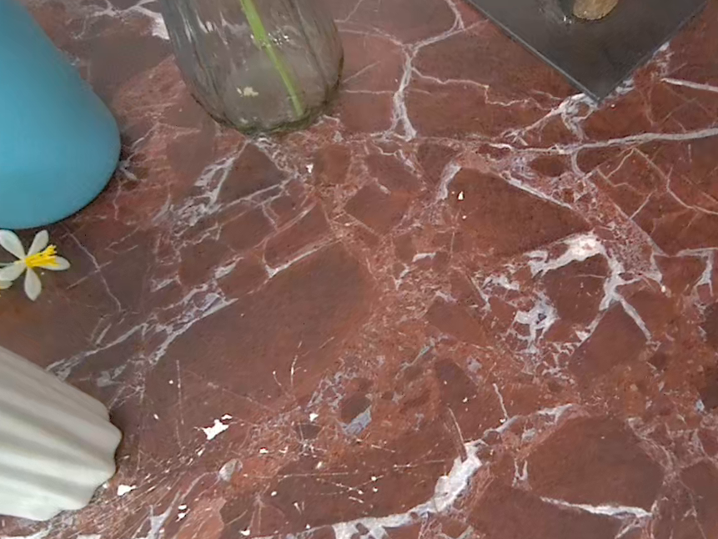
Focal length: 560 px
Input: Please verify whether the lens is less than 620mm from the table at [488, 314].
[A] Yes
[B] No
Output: [A]
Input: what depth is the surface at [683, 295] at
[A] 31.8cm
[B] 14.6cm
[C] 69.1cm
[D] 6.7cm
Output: [A]
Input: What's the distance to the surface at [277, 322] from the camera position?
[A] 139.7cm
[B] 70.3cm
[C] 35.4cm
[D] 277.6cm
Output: [C]
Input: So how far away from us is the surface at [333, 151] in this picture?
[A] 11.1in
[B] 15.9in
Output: [B]
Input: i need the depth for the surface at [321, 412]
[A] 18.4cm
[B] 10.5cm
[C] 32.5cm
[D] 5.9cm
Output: [C]
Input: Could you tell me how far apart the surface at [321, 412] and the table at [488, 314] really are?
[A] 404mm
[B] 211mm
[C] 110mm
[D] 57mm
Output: [C]
